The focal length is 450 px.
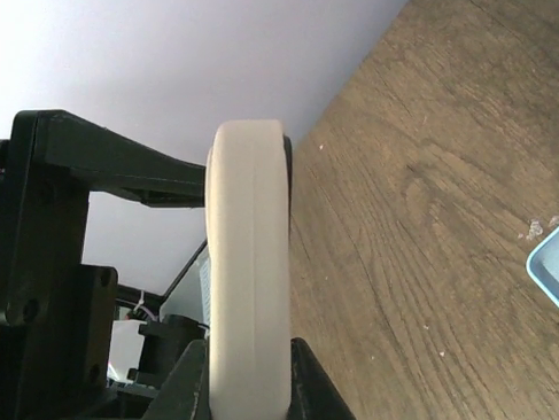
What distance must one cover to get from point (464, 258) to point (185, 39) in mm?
448

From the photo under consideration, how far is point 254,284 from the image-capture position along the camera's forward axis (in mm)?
68

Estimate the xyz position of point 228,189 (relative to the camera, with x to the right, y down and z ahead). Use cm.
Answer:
(-0.8, -0.3, 7.0)

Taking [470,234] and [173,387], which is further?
[470,234]

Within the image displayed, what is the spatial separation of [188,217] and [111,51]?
319mm

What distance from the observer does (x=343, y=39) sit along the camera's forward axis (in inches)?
25.36

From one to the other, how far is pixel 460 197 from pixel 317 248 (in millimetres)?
190

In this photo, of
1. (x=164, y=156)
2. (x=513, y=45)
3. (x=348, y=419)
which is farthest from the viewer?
(x=513, y=45)

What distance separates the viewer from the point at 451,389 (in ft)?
1.12

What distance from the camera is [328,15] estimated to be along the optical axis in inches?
24.29

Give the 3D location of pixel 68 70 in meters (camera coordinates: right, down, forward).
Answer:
(-0.288, -0.191, 0.589)

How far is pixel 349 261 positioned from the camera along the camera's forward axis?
48.6 cm

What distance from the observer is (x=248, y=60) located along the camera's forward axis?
634 millimetres

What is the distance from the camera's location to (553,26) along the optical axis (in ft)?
1.24

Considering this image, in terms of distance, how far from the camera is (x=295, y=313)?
1.738ft

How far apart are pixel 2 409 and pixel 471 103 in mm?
421

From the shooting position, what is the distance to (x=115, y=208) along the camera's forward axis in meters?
0.75

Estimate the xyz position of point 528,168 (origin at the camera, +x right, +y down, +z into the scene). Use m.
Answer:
(0.191, -0.032, 0.354)

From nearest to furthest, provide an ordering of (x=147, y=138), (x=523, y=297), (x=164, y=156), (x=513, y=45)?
(x=164, y=156) < (x=523, y=297) < (x=513, y=45) < (x=147, y=138)

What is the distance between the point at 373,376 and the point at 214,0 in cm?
48.4

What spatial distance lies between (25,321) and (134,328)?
14.35 inches

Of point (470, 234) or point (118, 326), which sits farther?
point (118, 326)

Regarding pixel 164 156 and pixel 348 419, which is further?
pixel 164 156
